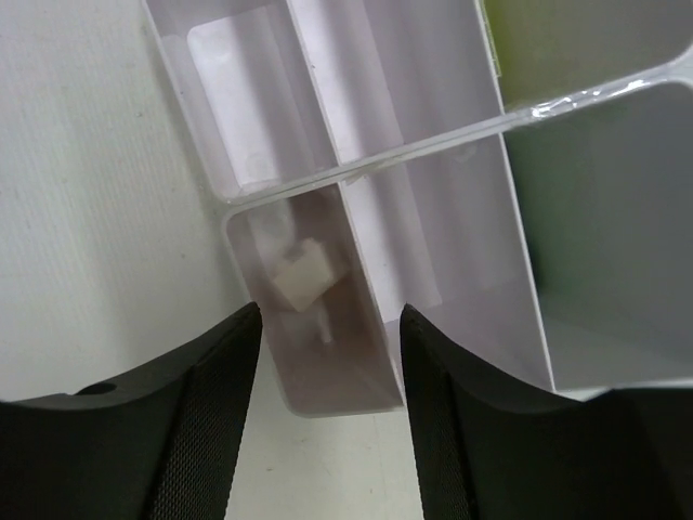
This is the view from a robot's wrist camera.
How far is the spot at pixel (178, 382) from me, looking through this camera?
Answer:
Roughly 80 mm from the viewpoint.
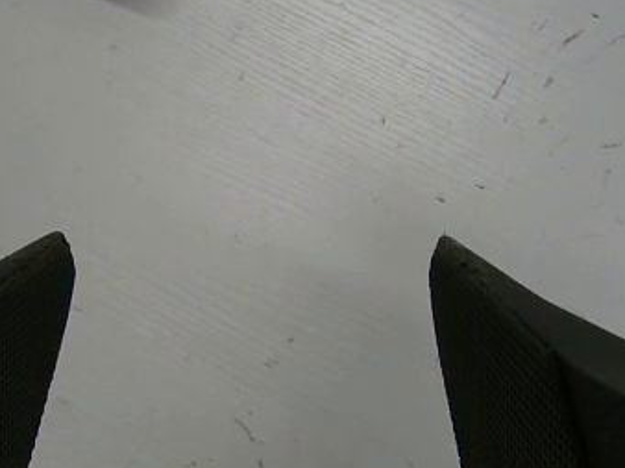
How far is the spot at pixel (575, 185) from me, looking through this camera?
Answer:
Roughly 384 mm from the viewpoint.
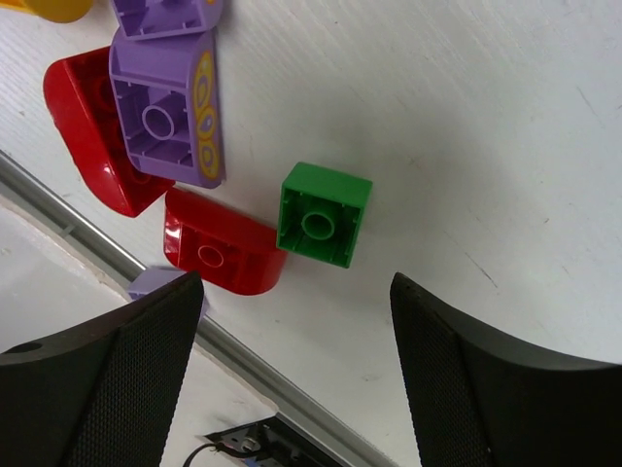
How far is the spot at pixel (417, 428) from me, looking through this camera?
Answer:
Roughly 111 mm from the viewpoint.
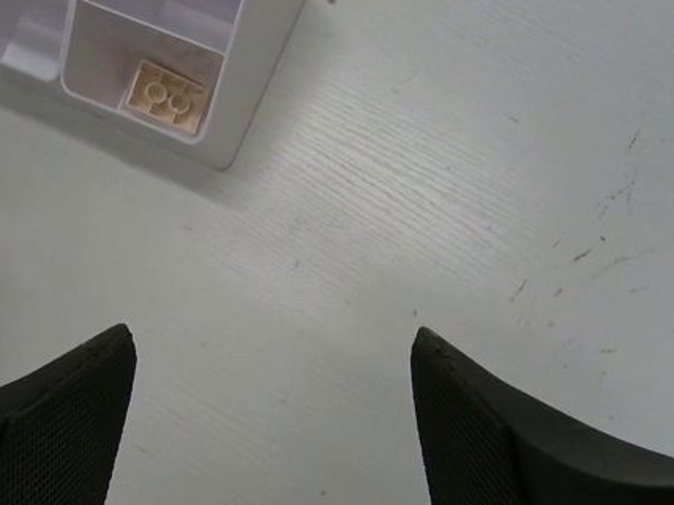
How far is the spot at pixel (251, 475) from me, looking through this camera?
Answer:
Roughly 391 mm from the viewpoint.
